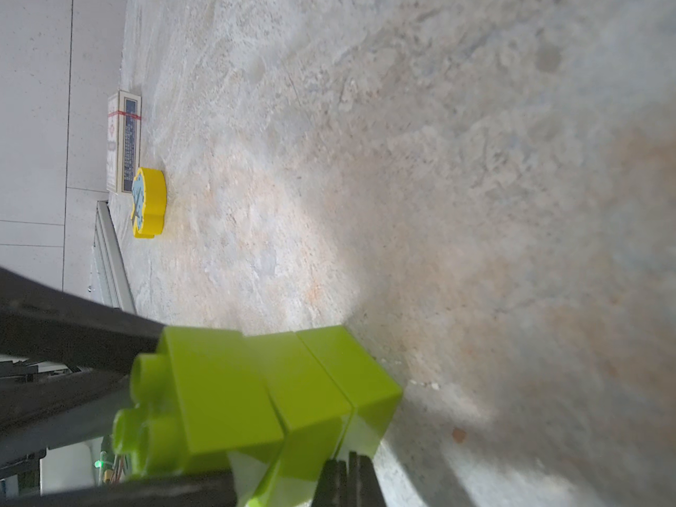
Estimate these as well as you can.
For this image, determine the depth of pixel (428,252). I need it in cm.
Answer: 9.6 cm
Quick one: depth of the lime-green stem at (308,389) in cm?
Answer: 8.9 cm
Is pixel (183,1) located more distant from the camera compared to pixel (621,193)?
Answer: Yes
Estimate the camera's range to pixel (531,349). I need it in cm.
Answer: 7.5 cm
Which is more close to camera, pixel (100,56) or pixel (533,318)?
Answer: Pixel (533,318)
I need the actual distance from pixel (428,252) to the lime-green stem at (308,389), not the on-screen one. I need it in cm.
Answer: 4.6 cm
What's the 3D distance pixel (621,193) to pixel (282,45) in cm?
Answer: 14.0 cm
